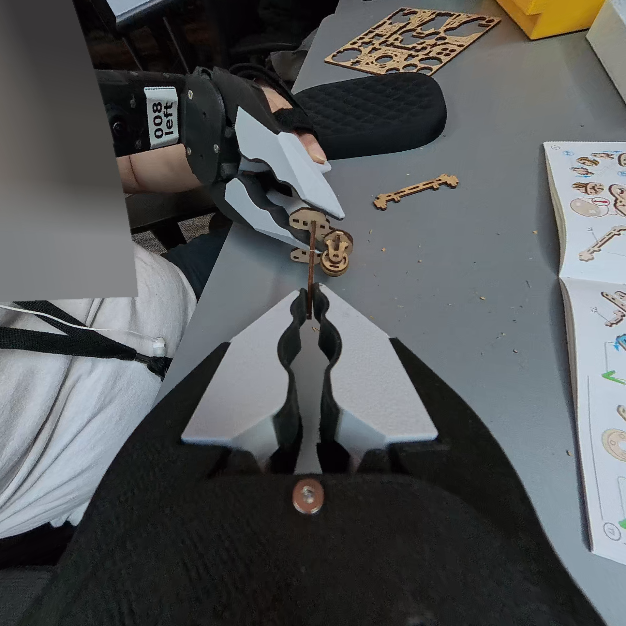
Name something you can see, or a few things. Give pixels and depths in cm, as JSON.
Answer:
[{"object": "thin wooden stick", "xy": [311, 267], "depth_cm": 15.6}, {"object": "long notched wooden strip", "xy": [410, 190], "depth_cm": 23.8}, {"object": "open manual", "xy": [592, 305], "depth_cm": 16.1}, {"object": "grey table", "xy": [440, 305], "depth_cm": 18.6}, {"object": "punched-out wooden sheet", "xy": [409, 37], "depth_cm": 38.1}]

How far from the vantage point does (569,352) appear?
157 mm

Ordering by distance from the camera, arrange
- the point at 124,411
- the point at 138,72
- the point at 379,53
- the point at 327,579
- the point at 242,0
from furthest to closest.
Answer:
the point at 242,0 > the point at 379,53 > the point at 124,411 > the point at 138,72 > the point at 327,579

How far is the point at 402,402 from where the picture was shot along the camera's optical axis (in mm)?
73

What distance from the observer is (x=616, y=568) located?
0.379ft

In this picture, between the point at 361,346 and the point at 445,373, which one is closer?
the point at 361,346

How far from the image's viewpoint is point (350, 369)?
8.3cm

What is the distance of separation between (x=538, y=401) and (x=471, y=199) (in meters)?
0.17

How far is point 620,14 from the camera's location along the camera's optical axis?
11.08 inches

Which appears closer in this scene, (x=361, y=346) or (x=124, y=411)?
(x=361, y=346)

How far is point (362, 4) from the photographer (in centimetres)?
48.0

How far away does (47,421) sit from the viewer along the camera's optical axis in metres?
0.20

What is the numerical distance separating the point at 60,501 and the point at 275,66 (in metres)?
1.33

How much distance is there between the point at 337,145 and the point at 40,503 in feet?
1.38

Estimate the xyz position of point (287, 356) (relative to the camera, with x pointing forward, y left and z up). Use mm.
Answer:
(105, 10, -17)

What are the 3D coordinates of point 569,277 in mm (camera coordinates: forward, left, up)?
(178, -174, 24)

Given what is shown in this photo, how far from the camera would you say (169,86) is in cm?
19.0

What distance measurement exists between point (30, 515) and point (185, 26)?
2.99m
